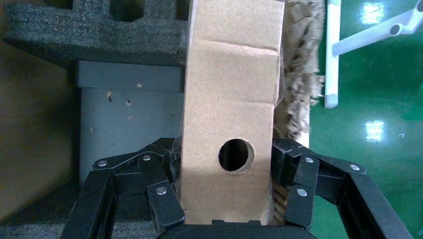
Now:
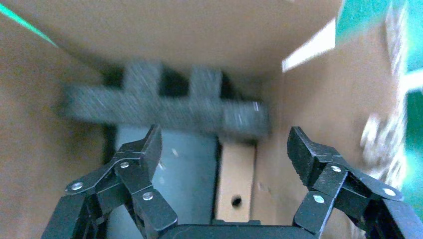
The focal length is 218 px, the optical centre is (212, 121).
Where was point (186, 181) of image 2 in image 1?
[155, 117]
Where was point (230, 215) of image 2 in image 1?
[199, 145]
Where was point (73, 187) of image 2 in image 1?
on the gripper
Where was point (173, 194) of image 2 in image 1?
[142, 131]
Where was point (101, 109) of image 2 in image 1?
[47, 28]
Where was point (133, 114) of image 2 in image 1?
[84, 34]
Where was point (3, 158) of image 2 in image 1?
out of view
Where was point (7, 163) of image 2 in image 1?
out of view
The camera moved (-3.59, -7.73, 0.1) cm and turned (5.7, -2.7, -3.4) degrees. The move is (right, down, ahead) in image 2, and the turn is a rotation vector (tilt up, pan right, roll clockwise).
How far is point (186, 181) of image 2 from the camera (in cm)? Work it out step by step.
Match in image 1: (155, 117)
Lens distortion: small
With the camera's turn undone = (155, 117) rotated by (-5.7, 2.7, 3.4) degrees = (165, 136)
Shift in y = 136 - 181 = -45 px
Pixels from centre = 136 - 121 = 15 px
Depth = (focal length × move down - pixels from centre × move ahead) / shift = (218 × (-7.73) - 15 × 0.1) / (-45) = (-1685.14 - 1.5) / (-45) = -1686.64 / (-45) = 37.5 cm
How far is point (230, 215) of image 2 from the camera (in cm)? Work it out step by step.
Match in image 1: (199, 145)
Lens distortion: small
With the camera's turn undone = (199, 145) rotated by (-5.7, 2.7, 3.4) degrees = (207, 167)
Shift in y = 167 - 215 = -48 px
Pixels from centre = 167 - 121 = 46 px
Depth = (focal length × move down - pixels from centre × move ahead) / shift = (218 × (-7.73) - 46 × 0.1) / (-48) = (-1685.14 - 4.6) / (-48) = -1689.74 / (-48) = 35.2 cm
